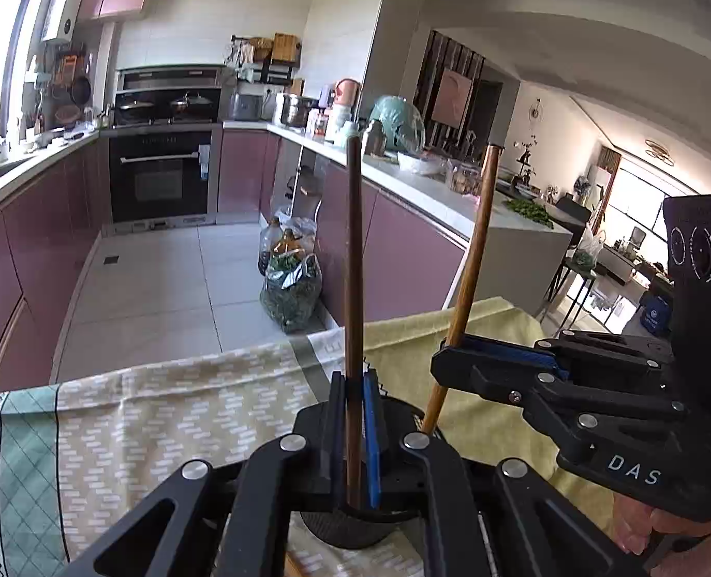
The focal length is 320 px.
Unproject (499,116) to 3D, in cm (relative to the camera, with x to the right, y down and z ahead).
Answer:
(203.3, -244.1, 369.5)

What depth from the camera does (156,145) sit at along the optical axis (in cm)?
169.3

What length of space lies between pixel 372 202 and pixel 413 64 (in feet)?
9.258

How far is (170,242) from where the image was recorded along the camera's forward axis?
1.929 m

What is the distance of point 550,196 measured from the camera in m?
4.659

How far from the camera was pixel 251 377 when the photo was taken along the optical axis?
313mm

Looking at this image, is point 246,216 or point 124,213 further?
point 246,216

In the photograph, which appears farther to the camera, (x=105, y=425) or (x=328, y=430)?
(x=105, y=425)

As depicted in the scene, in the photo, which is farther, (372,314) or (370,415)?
(372,314)

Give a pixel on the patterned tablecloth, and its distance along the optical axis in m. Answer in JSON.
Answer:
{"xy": [153, 419], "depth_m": 0.236}

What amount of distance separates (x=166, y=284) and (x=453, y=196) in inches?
59.93

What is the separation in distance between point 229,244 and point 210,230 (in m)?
0.277

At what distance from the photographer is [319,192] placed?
161.9 centimetres

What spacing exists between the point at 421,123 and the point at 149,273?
5.829 feet

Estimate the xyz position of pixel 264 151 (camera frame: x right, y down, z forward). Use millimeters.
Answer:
(-668, -1013, 2132)

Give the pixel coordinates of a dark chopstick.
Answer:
(353, 254)

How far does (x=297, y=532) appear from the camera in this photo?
19.0 cm

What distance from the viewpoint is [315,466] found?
7.5cm

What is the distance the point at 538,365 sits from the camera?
112mm
